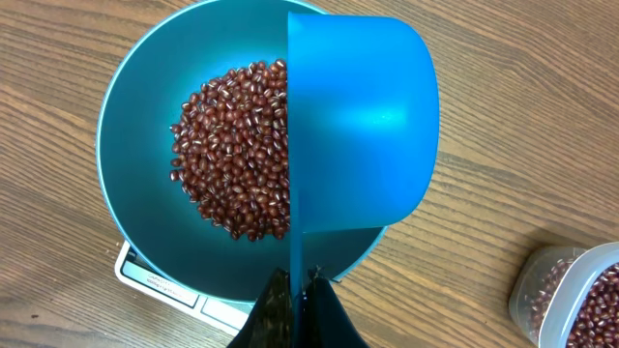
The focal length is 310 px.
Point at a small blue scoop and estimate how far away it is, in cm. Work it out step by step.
Location: (364, 88)
Opposite edges: (288, 123), (438, 121)
Span in the image = sqrt((438 - 288)**2 + (123 - 121)**2) = 150 px
Real span ~ 4.8 cm
Distance from the camera = focal length * real span / span in the image = 310 * 4.8 / 150 = 9.9 cm
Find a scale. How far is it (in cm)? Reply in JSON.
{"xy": [224, 314], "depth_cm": 25.8}
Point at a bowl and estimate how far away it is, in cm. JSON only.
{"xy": [222, 34], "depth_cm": 18.9}
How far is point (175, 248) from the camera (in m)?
0.186
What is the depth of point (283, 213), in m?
0.216
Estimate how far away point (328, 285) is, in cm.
7.9
